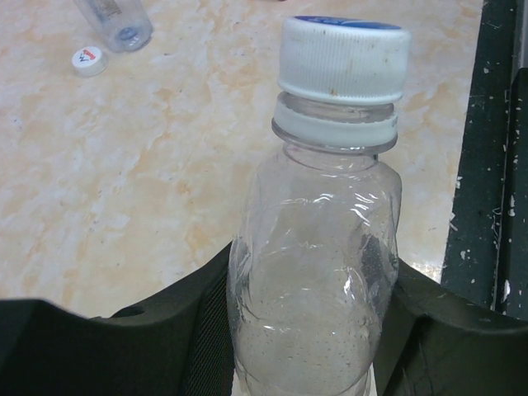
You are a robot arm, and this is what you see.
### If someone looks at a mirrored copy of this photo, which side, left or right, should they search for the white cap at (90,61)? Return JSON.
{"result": "right"}

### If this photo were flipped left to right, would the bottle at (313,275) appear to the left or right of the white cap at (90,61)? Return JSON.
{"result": "left"}

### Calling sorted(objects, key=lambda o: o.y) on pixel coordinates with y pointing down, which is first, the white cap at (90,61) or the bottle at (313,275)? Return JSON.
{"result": "the white cap"}

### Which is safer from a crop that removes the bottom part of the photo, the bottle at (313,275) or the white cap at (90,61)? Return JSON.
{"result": "the white cap"}

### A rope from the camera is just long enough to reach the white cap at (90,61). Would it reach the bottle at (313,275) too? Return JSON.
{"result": "yes"}

